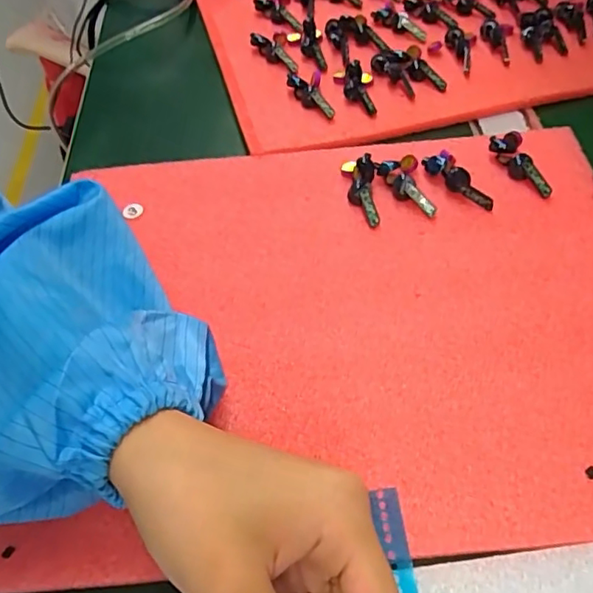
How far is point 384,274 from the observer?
0.326 metres

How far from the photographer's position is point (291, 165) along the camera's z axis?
386 millimetres

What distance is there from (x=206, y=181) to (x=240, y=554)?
0.880 feet

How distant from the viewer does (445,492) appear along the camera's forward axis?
0.251 meters

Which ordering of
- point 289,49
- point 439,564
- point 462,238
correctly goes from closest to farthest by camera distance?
point 439,564 → point 462,238 → point 289,49

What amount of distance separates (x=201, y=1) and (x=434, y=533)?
0.512 m

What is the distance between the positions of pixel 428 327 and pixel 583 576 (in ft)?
0.429

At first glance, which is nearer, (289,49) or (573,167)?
(573,167)

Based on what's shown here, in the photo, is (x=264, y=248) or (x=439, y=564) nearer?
(x=439, y=564)

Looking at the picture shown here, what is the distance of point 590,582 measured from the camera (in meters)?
0.228

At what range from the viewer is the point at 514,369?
0.943ft

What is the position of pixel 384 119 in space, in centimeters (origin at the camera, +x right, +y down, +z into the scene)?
(6.5, -13.1, 41.7)

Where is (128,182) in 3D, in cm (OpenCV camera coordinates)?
(-11.3, -7.7, 38.1)

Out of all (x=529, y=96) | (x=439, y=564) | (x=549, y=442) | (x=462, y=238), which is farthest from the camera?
(x=529, y=96)

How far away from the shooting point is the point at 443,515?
0.246m

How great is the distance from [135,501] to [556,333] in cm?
22.7

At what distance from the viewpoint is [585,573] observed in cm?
23.0

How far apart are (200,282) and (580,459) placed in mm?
216

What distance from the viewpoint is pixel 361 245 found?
1.118 ft

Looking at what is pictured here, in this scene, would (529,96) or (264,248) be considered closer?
(264,248)

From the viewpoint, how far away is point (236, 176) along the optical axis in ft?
1.262

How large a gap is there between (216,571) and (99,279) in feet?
0.596

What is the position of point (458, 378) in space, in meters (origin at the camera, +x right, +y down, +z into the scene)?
(0.082, 0.042, 0.286)
